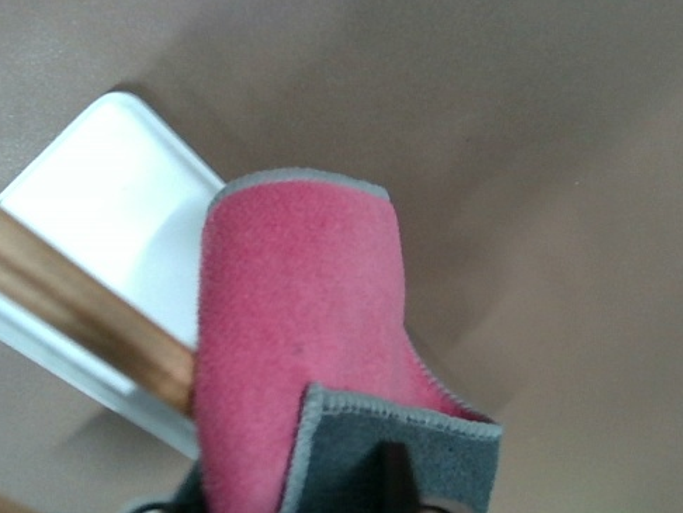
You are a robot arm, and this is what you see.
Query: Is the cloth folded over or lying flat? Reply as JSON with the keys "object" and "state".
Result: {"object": "cloth", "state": "folded over"}
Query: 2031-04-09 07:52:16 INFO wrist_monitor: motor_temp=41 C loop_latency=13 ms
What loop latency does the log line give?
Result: 13 ms
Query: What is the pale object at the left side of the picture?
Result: It is a white, shallow tray-like object with rounded corners.
Query: Which is nearer to us in this shot, the cloth located at 301,349 or the point at 158,330? Use a full sentence.
Result: Looking at the cloth located at 301,349 and the point at 158,330, the camera sits closer to the cloth located at 301,349.
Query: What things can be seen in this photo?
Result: There is a pink and grey cloth, a white tray-like object, a piece of wood and a plain brownish surface.
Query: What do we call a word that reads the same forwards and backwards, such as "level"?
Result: A word that reads the same in both directions is called a palindrome.
